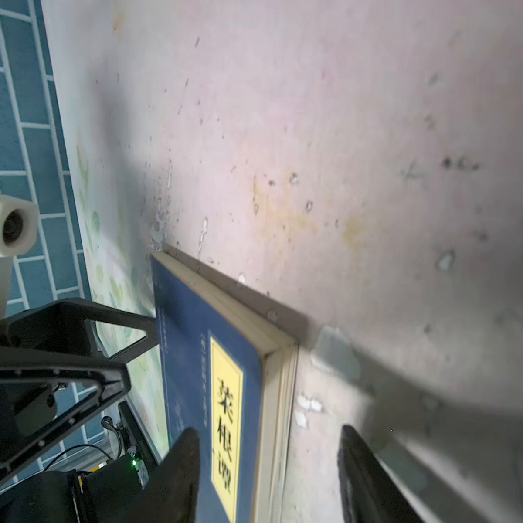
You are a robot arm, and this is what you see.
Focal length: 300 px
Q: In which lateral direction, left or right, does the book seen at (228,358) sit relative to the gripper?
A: left
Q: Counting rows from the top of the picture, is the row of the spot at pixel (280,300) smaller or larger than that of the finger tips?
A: smaller
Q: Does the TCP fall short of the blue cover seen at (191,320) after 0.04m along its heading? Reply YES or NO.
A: YES
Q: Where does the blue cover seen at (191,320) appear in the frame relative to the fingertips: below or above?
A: above
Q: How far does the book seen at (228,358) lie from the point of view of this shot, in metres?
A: 0.123
